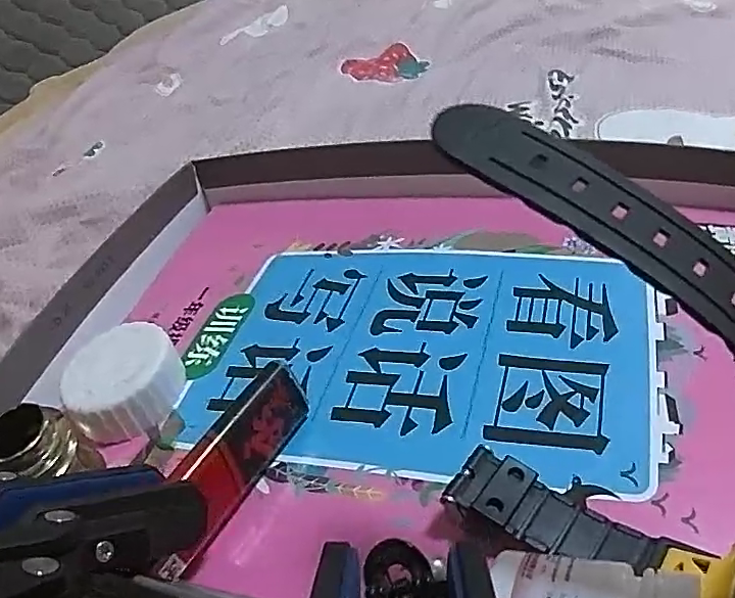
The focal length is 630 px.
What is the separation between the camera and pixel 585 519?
14.6cm

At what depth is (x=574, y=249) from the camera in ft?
0.82

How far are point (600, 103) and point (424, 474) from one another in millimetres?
307

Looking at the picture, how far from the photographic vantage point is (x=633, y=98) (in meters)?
0.38

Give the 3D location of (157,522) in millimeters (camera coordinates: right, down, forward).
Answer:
(-52, 53, 141)

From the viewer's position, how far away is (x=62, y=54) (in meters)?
0.79

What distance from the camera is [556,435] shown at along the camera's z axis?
0.586 feet

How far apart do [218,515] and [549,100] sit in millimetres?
339

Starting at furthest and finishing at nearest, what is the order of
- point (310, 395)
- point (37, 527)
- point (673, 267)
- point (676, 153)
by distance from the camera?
point (676, 153) > point (310, 395) > point (37, 527) > point (673, 267)

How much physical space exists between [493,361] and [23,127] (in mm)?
607

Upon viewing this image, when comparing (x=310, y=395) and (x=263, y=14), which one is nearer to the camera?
(x=310, y=395)

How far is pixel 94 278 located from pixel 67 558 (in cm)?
19.0

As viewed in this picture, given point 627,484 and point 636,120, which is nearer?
point 627,484

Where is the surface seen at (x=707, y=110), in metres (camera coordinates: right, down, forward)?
(0.220, -0.133, 0.359)

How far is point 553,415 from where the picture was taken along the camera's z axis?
0.607ft

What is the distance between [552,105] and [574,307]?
0.711 ft

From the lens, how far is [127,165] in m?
0.42

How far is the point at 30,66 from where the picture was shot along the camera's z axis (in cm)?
73.7

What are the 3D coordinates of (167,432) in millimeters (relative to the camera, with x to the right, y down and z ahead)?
(-73, 46, 215)

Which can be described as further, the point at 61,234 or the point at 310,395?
the point at 61,234

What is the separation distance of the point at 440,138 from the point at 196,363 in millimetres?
169

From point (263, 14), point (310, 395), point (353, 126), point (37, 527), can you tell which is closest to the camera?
point (37, 527)

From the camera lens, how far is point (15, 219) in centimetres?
39.6
